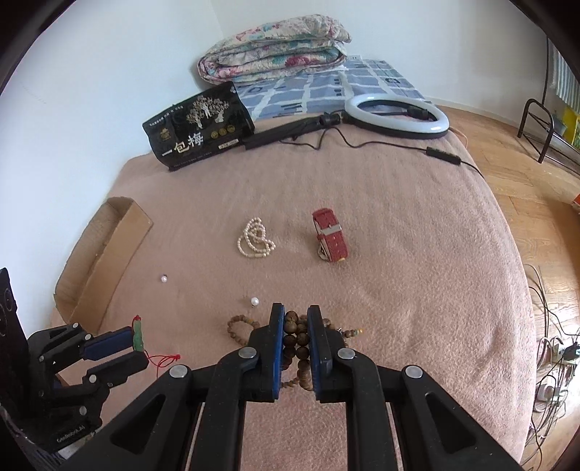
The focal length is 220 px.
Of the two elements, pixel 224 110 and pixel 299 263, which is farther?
pixel 224 110

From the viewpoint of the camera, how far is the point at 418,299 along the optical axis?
20.0cm

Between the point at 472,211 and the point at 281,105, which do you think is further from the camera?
the point at 281,105

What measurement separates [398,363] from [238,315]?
17.2cm

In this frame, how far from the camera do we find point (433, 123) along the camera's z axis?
0.330 m

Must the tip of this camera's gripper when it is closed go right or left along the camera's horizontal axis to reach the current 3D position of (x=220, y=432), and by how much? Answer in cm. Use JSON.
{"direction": "left", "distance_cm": 2.0}

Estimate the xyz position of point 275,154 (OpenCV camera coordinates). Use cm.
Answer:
(-3.1, -18.3, 39.2)

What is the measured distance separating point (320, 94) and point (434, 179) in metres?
0.532

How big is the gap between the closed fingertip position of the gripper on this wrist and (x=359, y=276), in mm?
122

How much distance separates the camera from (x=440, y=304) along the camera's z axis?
7.49 inches

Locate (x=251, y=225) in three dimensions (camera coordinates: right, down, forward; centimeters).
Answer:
(-5.5, -3.6, 29.8)

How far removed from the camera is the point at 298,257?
0.847 feet

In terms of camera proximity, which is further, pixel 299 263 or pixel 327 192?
pixel 327 192

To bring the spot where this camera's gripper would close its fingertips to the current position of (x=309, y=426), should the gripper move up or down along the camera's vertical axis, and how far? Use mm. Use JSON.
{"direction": "down", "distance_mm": 124}

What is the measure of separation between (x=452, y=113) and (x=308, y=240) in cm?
160.8

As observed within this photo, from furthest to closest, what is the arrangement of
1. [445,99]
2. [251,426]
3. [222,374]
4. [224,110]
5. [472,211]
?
[445,99], [224,110], [472,211], [251,426], [222,374]

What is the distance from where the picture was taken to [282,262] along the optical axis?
258 millimetres

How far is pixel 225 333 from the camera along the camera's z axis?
0.736 ft

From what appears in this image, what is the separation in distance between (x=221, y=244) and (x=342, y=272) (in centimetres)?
16.5

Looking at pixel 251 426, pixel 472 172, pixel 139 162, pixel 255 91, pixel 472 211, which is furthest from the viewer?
pixel 255 91

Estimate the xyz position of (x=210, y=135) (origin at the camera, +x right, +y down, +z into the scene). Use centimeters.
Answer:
(-17.7, -25.3, 41.4)

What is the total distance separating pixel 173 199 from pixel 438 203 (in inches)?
18.17

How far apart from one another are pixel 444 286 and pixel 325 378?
20.0 centimetres

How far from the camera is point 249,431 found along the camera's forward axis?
0.533 feet

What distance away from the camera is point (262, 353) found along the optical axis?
0.270ft

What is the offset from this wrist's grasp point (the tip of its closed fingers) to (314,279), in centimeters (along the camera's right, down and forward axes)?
(2.3, -0.6, 10.9)

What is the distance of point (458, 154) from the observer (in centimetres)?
31.0
